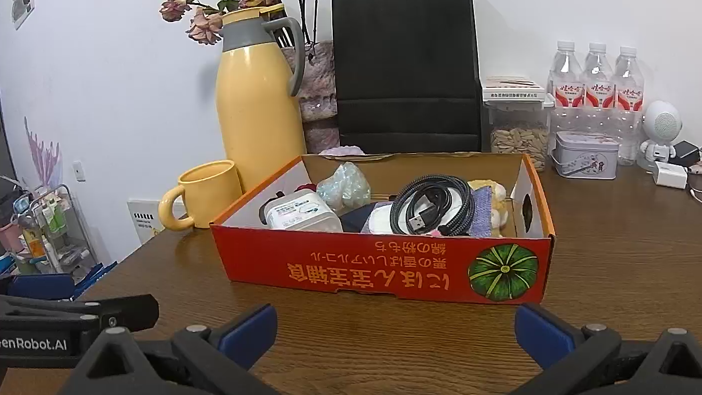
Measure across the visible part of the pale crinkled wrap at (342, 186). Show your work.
Physical size ≈ 5.1 cm
Edge pixels: (333, 174), (359, 207)
Size in pixels = √((359 − 333)² + (207 − 174)²) = 42 px
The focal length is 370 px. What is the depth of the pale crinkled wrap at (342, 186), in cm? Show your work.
Depth = focal length × physical size ÷ size in pixels = 370 × 5.1 ÷ 42 = 44.9 cm
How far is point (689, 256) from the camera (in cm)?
33.6
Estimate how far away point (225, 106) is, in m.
0.520
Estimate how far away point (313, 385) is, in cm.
25.1
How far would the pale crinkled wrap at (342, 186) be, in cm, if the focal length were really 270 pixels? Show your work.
Depth = focal length × physical size ÷ size in pixels = 270 × 5.1 ÷ 42 = 32.8 cm
